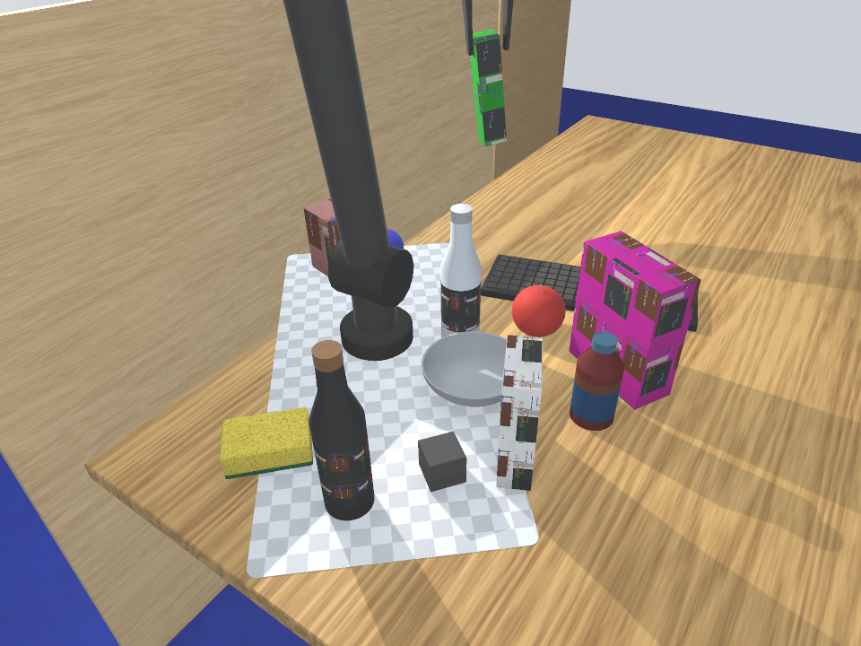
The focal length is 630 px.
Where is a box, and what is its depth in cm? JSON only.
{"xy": [634, 311], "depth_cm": 80.9}
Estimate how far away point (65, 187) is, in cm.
100.0
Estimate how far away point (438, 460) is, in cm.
74.3
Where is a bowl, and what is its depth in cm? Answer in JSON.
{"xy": [466, 368], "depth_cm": 94.2}
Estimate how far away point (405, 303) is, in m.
1.092
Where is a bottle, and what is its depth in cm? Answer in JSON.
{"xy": [597, 384], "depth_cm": 79.3}
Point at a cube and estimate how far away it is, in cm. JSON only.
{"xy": [442, 461], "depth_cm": 74.2}
